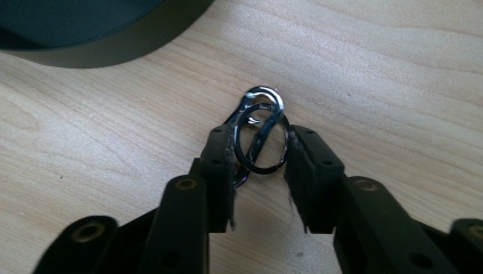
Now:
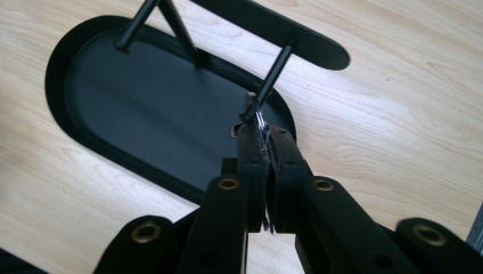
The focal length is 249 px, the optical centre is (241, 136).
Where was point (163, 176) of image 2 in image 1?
out of view
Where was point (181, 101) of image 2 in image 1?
out of view
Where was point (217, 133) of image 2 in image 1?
out of view
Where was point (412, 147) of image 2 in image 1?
out of view
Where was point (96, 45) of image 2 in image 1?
out of view
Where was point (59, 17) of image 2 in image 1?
out of view
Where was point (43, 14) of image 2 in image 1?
out of view
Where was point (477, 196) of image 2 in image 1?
out of view
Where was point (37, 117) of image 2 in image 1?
out of view
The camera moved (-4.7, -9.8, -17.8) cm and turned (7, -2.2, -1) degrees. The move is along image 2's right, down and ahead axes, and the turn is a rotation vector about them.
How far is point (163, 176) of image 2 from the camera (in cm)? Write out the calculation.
Match in image 1: out of view, so can't triangulate
Depth ≈ 29.6 cm
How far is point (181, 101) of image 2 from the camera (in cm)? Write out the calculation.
Match in image 1: out of view, so can't triangulate
Depth ≈ 30.0 cm
